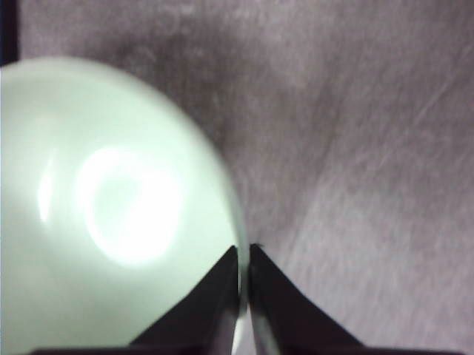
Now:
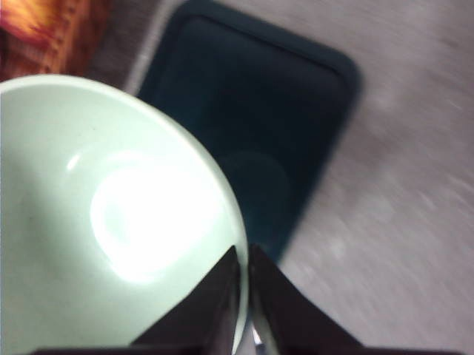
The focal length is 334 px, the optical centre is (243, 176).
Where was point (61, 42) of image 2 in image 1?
out of view
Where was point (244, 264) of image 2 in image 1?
on the gripper
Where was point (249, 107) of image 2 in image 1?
out of view
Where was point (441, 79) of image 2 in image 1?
out of view
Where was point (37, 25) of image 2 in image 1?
out of view
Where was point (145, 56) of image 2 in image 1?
out of view
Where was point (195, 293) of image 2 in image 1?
on the gripper
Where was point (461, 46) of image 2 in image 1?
out of view
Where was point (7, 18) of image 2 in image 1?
out of view
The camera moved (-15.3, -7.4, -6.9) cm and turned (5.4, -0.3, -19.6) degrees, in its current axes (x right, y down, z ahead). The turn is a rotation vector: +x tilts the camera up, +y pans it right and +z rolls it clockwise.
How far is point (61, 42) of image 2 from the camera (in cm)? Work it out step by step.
Match in image 1: out of view, so can't triangulate
Depth by eye ≈ 22.4 cm
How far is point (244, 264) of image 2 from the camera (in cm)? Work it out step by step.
Match in image 1: it moves with the camera, so can't triangulate
Depth by eye ≈ 11.2 cm
